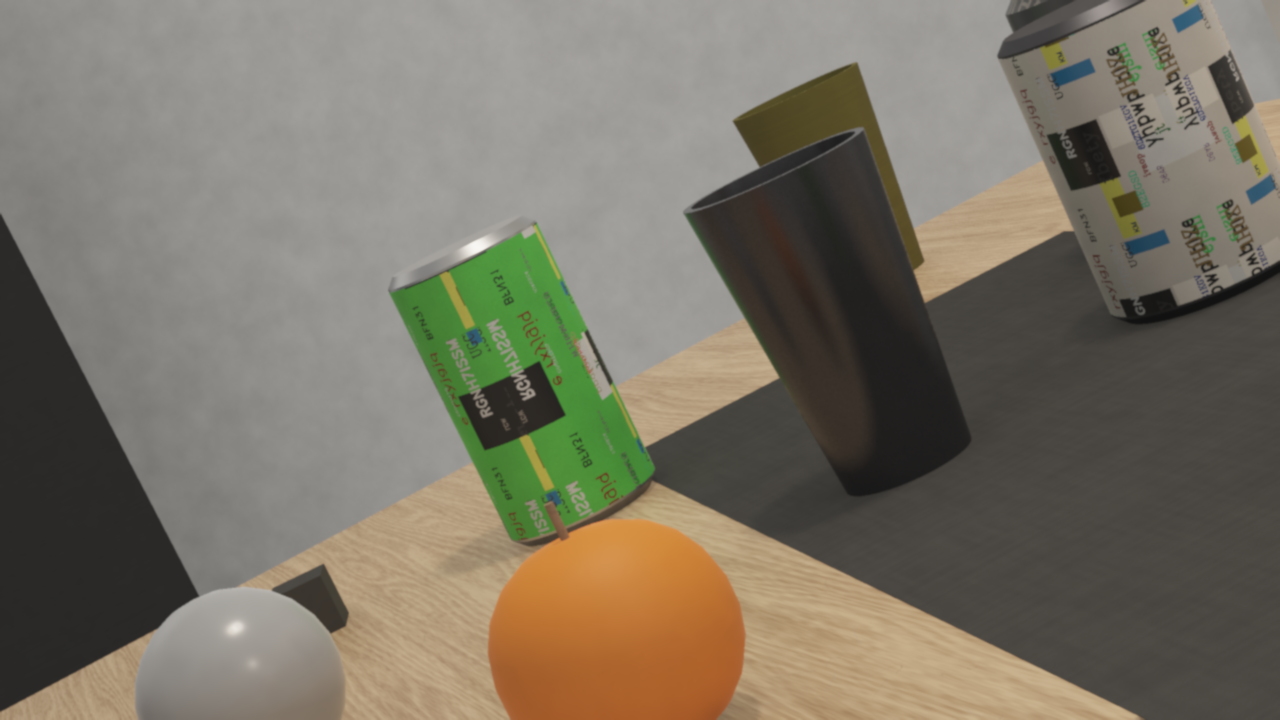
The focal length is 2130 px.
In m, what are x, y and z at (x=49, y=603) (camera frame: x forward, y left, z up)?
(3.034, 0.841, -0.347)

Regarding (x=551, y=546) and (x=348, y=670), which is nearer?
(x=551, y=546)

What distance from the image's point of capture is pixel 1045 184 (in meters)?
1.154

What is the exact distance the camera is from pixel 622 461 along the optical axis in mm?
852

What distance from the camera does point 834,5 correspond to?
125.07 inches

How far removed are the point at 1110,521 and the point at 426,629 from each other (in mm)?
327

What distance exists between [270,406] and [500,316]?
262.2cm

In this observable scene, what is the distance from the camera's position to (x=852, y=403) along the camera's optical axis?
0.686 m

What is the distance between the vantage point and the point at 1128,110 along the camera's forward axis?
0.717m

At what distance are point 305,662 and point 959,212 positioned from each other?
63.1 cm

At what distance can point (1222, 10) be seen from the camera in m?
3.119

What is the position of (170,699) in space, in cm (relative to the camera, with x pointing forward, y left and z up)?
(65.5, 14.4, -10.4)

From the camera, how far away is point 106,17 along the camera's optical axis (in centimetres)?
329.8

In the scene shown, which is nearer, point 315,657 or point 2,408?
point 315,657

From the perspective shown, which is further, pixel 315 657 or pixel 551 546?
pixel 315 657

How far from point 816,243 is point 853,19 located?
2.563m

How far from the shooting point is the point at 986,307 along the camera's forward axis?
906 mm
